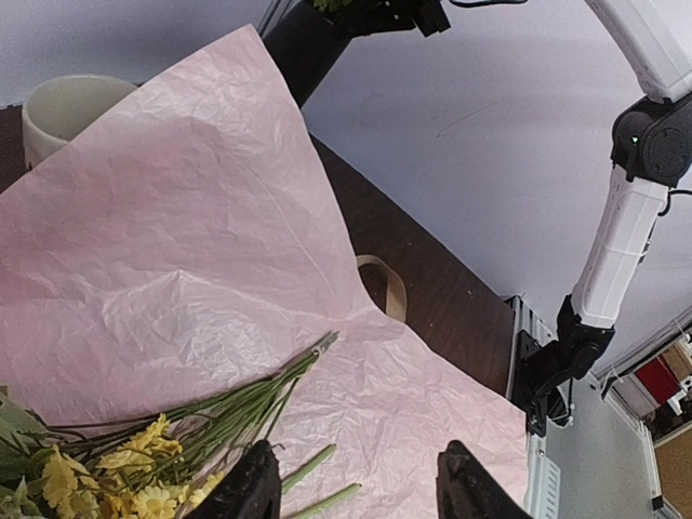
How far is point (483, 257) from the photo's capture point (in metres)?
0.669

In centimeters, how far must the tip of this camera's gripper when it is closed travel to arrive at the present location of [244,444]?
16.1

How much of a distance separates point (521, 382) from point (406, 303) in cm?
20.7

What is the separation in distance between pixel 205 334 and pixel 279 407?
0.260 ft

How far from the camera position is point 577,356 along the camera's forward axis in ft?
1.312

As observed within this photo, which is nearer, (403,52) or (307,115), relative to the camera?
(403,52)

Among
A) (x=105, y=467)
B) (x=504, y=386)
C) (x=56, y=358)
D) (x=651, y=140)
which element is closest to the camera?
(x=105, y=467)

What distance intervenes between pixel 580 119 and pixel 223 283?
58.5 centimetres

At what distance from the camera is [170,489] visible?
0.506 ft

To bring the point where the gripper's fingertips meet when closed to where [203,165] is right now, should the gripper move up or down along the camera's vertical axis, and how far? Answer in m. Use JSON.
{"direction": "up", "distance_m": 0.116}

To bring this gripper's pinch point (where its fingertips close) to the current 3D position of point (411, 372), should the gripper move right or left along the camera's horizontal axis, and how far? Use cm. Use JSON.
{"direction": "right", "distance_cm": 5.8}

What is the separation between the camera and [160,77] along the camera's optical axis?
15.7cm

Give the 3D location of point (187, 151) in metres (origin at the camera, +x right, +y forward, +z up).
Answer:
(-0.098, 0.191, 0.069)

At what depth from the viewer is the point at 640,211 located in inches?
11.67

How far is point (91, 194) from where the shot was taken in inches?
6.62

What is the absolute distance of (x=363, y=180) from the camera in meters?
0.617

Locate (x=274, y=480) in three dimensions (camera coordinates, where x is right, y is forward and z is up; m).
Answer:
(-0.023, 0.089, -0.059)

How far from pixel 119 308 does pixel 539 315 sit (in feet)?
2.301

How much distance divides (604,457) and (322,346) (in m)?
0.545

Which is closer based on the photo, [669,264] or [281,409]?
[281,409]

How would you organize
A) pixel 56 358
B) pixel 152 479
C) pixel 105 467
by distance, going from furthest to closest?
pixel 56 358
pixel 152 479
pixel 105 467

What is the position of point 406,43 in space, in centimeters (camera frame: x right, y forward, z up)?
(9.0, 55.4, 39.8)

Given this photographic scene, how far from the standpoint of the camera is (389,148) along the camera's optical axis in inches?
25.68

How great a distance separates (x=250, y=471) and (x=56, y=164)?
0.596 feet

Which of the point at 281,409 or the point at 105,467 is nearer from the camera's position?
the point at 105,467

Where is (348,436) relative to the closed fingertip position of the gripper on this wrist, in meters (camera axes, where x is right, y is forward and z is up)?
(-0.006, 0.187, -0.085)

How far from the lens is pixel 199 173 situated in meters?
0.206
